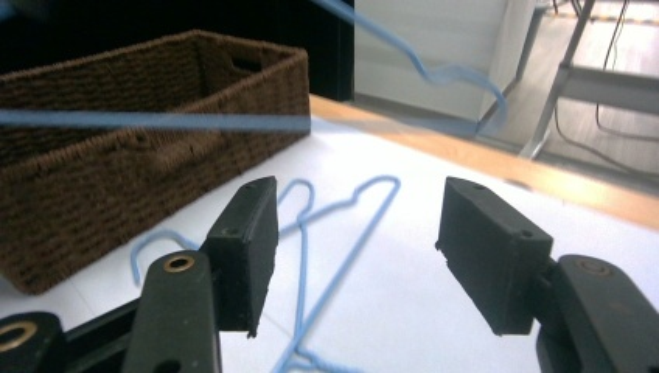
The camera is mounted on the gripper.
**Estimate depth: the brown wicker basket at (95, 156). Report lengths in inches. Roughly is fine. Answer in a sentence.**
The distance from the camera to the brown wicker basket at (95, 156) is 11 inches.

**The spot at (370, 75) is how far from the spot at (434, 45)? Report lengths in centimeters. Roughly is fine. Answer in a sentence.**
Measured point to point, the spot at (434, 45) and the spot at (370, 75) are 39 centimeters apart.

